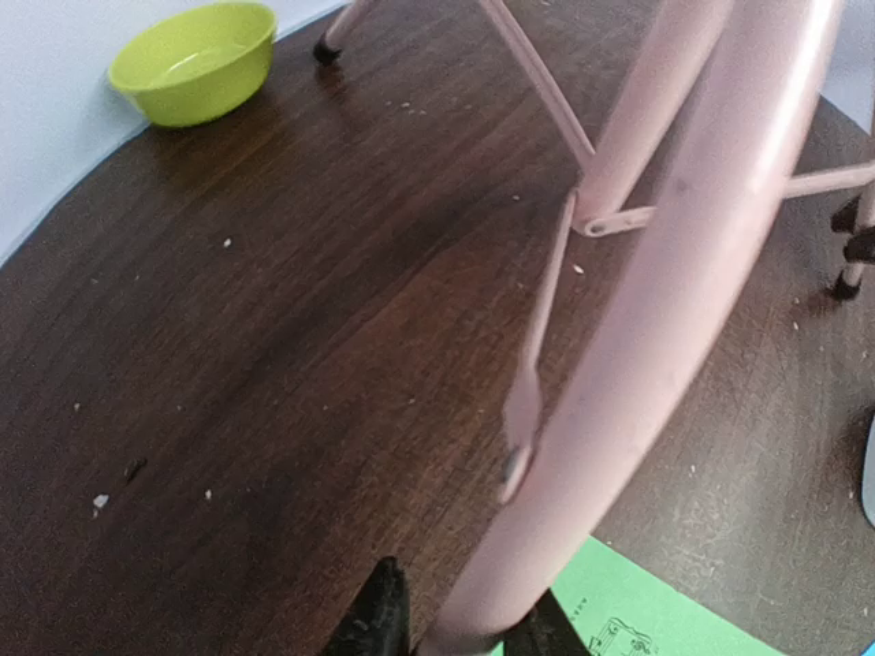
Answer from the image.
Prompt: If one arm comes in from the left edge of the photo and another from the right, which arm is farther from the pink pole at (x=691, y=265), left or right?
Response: left

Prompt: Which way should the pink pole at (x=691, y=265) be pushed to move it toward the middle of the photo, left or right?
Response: left

